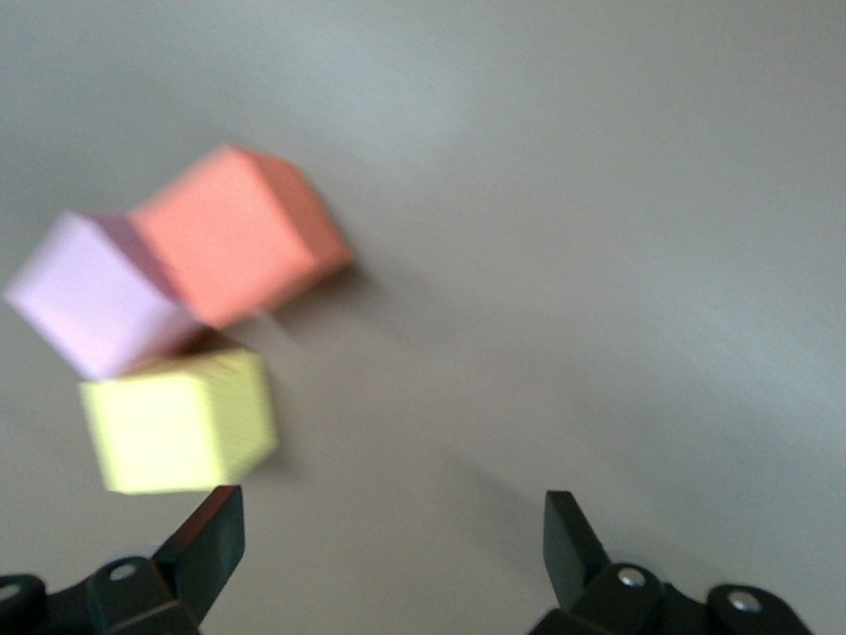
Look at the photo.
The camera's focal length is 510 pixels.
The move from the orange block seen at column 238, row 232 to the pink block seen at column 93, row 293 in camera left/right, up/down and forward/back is 75 mm left, 27 mm down and 13 mm forward.
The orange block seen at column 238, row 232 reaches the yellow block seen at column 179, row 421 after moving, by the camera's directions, 38 mm left, 91 mm down and 22 mm forward.
